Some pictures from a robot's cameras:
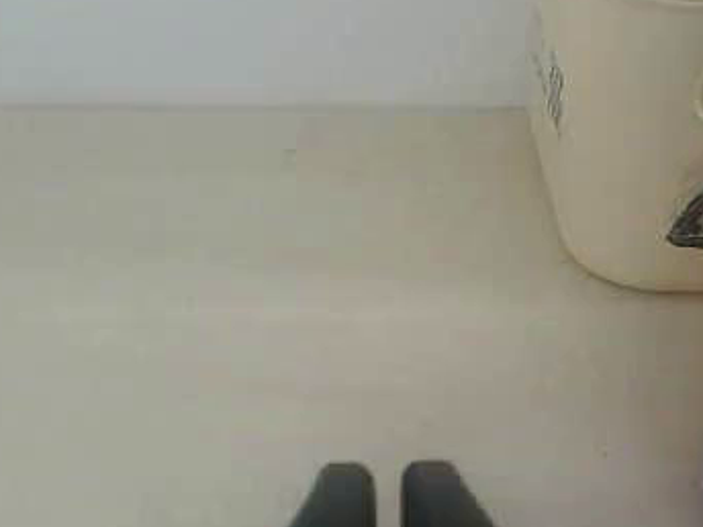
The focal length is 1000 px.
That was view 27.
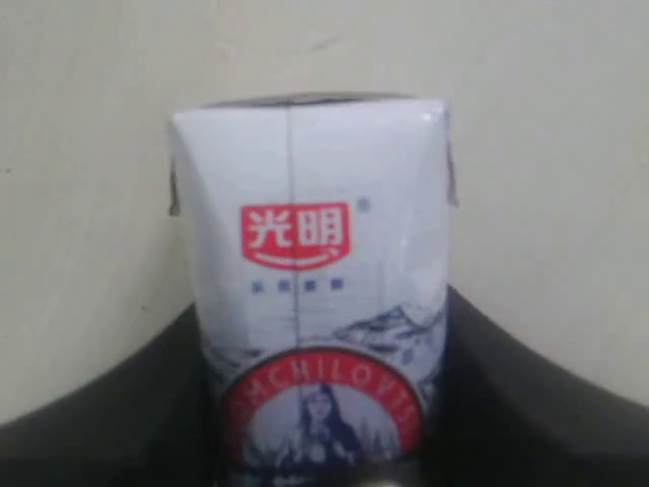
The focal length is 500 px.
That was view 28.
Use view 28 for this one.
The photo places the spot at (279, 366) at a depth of 78 millimeters.
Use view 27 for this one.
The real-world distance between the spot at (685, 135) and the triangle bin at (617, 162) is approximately 32 millimeters.
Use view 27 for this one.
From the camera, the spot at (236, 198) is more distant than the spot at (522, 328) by 113 millimeters.
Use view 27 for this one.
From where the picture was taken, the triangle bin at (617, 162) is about 431 millimeters away.
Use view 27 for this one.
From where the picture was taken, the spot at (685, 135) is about 409 millimeters away.
